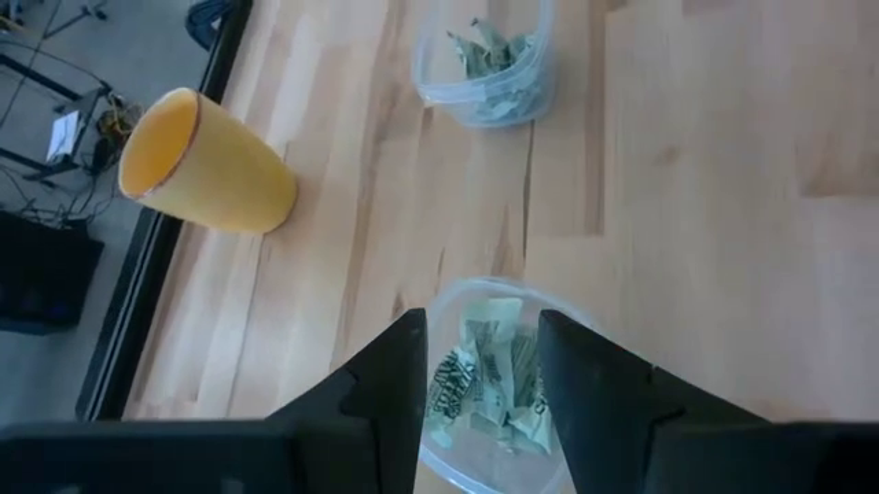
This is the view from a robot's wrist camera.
Operator: Is the orange cup more than 19 centimeters wide, edge to edge? Answer yes or no.
Robot: No
